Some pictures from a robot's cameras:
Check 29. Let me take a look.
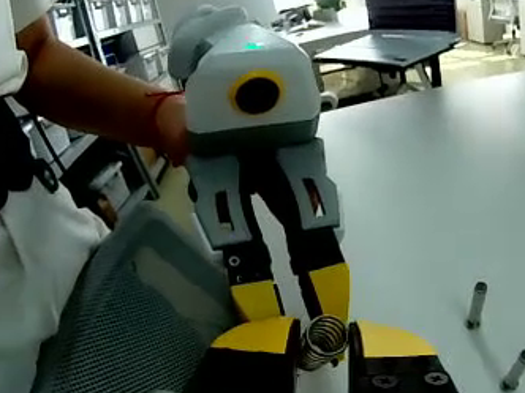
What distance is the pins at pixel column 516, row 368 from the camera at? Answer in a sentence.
The pins at pixel column 516, row 368 sit 170mm from the camera.
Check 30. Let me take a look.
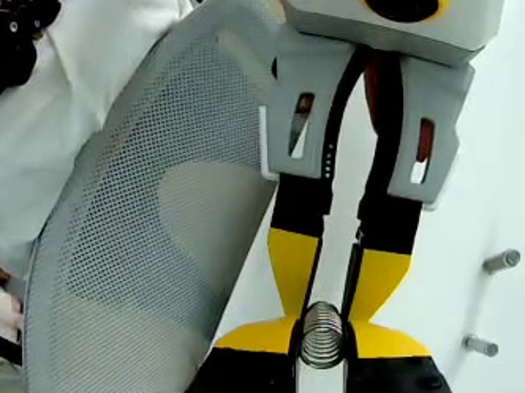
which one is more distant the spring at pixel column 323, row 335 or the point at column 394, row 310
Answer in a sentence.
Comparing how far the spring at pixel column 323, row 335 and the point at column 394, row 310 are from the camera, the farther is the point at column 394, row 310.
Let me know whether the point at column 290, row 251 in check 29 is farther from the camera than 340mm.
no
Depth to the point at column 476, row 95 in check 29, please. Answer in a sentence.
The estimated depth of the point at column 476, row 95 in check 29 from the camera is 636mm.
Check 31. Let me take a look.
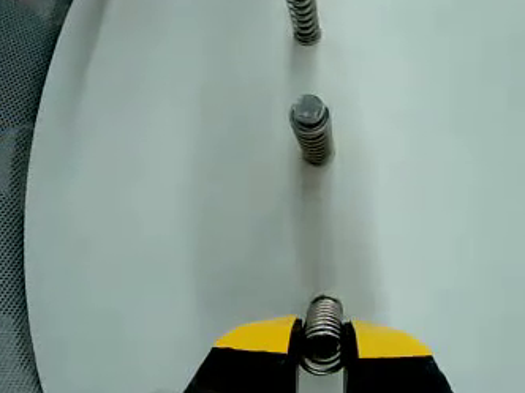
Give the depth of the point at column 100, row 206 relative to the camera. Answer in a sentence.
From where the picture was taken, the point at column 100, row 206 is about 196mm away.
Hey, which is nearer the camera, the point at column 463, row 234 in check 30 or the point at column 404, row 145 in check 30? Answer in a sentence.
Between the point at column 404, row 145 in check 30 and the point at column 463, row 234 in check 30, the nearer to the camera turns out to be the point at column 404, row 145 in check 30.
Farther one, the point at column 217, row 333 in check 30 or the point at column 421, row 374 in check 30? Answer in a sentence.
Of the point at column 217, row 333 in check 30 and the point at column 421, row 374 in check 30, the one sitting further away is the point at column 217, row 333 in check 30.
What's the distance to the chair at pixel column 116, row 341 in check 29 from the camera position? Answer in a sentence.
The image puts the chair at pixel column 116, row 341 in check 29 at a depth of 256mm.
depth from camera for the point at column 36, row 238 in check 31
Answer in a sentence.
Relative to the camera, the point at column 36, row 238 in check 31 sits at a depth of 207mm.
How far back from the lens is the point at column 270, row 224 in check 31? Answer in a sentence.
The camera sees the point at column 270, row 224 in check 31 at a depth of 171mm.
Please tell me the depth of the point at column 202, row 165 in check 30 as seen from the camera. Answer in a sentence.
By my estimate, the point at column 202, row 165 in check 30 is 319mm from the camera.
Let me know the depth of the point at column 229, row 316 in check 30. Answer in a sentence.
The point at column 229, row 316 in check 30 has a depth from the camera of 309mm.
